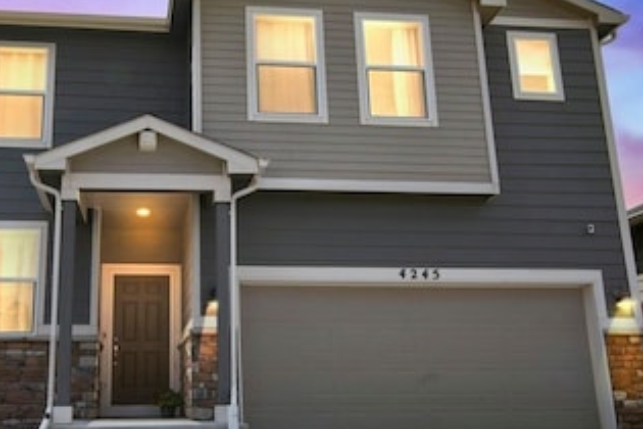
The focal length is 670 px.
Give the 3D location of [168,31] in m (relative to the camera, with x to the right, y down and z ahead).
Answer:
(-2.29, -2.71, 9.84)

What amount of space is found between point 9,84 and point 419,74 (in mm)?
5872

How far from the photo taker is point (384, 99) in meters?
9.80

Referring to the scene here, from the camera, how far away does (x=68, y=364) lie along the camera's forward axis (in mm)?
6908

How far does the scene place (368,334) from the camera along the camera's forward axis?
9050mm

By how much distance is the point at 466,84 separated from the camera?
33.0ft

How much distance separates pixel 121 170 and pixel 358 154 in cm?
333

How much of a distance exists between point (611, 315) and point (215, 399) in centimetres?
574

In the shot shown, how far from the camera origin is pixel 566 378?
9720 mm

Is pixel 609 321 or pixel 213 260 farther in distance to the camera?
pixel 609 321

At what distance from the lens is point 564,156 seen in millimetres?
10638

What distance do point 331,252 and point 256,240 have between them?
1.04m

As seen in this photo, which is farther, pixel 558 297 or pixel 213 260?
pixel 558 297

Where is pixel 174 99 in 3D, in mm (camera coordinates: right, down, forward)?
(-2169, -1691, 9695)

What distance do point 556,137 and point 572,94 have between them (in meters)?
0.78

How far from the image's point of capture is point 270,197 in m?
8.99

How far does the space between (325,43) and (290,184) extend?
2219 mm

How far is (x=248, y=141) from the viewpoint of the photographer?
892 centimetres

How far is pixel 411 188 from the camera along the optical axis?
9.41m

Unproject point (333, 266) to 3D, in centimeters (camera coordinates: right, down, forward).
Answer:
(13, 70, 903)
